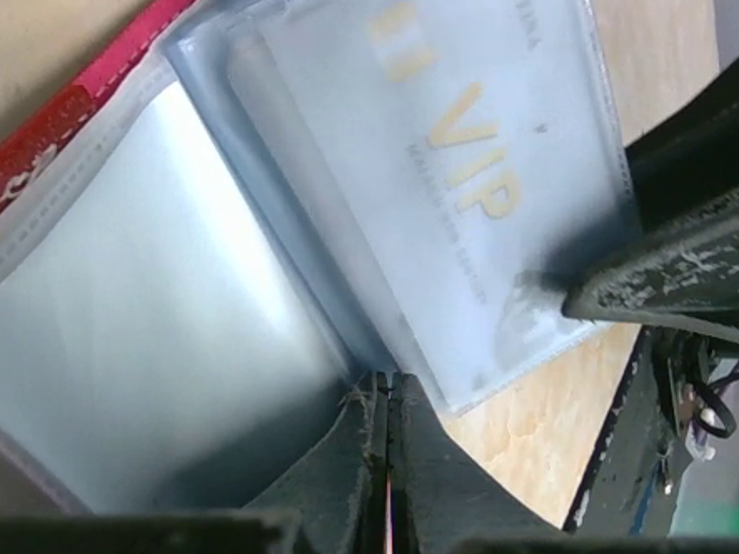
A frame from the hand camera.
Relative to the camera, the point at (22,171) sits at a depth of 8.8 centimetres.
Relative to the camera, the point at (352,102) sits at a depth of 11.1 centimetres.
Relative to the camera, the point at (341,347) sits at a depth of 13.9 centimetres.
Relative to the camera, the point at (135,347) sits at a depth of 10.1 centimetres.
